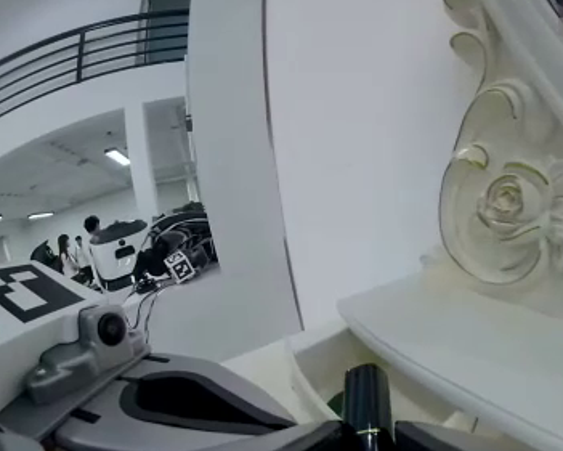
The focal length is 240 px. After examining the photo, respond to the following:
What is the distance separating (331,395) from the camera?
194 millimetres

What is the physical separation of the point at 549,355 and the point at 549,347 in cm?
1.1

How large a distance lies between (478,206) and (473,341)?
0.12m

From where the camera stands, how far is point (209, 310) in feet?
2.84

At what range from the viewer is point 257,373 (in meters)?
0.29

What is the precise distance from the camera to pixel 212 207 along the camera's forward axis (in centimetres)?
86.5

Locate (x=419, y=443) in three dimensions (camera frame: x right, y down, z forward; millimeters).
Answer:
(42, 73, 50)

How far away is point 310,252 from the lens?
72.5cm

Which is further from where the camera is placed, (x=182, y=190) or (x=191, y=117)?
(x=182, y=190)

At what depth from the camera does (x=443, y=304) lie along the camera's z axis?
0.18 meters

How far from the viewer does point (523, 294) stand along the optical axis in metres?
0.13

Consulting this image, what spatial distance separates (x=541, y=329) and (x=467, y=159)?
170mm

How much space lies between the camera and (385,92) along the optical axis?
0.35m

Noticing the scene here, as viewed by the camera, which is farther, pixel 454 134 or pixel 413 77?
pixel 413 77

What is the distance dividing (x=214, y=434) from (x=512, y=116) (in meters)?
0.28

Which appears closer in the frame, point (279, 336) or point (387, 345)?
point (387, 345)

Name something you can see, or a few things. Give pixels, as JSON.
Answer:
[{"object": "black-railed balcony", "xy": [34, 66]}]

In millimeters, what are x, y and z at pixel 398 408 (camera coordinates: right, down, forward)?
(96, 163, 158)
